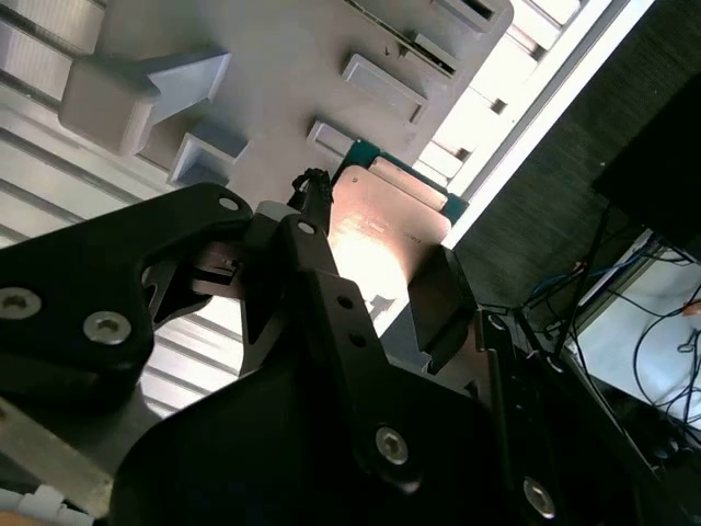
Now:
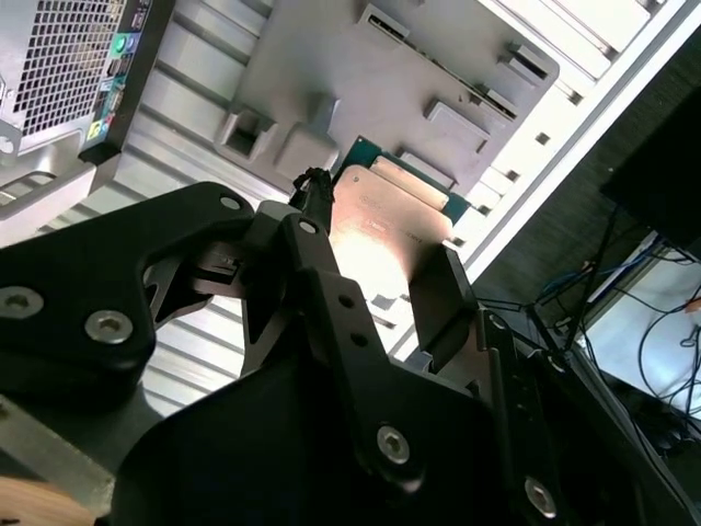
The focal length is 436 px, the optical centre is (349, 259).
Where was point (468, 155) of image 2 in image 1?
[401, 126]
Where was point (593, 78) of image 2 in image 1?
[557, 24]
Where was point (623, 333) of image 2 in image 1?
[617, 338]
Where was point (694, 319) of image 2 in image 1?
[693, 323]
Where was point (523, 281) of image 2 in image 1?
[511, 282]
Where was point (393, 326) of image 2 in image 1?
hidden
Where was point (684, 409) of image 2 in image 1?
[681, 417]
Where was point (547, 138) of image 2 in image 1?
[503, 105]
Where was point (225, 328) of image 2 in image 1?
hidden
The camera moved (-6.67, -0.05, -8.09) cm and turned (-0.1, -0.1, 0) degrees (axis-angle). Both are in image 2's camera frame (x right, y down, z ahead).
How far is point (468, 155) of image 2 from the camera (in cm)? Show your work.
Match in image 1: (401, 126)
Lens distortion: small
Without the rotation = (401, 126) rotated by (0.1, 0.1, 0) degrees = (402, 125)
Shift in x = 402 − 468 = -66 px
Pixels from centre = 402 − 349 = 53 px
Depth = (focal length × move right − pixels from centre × move ahead) / shift = (436 × (-6.67) − 53 × (-8.09)) / (-66) = (-2908.12 − (-428.77)) / (-66) = -2479.35 / (-66) = 37.6 cm
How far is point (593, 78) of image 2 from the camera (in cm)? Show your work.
Match in image 1: (557, 24)
Lens distortion: small
Without the rotation = (557, 24) rotated by (0.1, 0.1, 0) degrees = (558, 23)
Shift in y = 23 − 78 = -55 px
Pixels from centre = 23 − 259 = -236 px
Depth = (focal length × move down − pixels from centre × move ahead) / shift = (436 × (-0.05) − (-236) × (-8.09)) / (-55) = (-21.8 − 1909.24) / (-55) = -1931.04 / (-55) = 35.1 cm
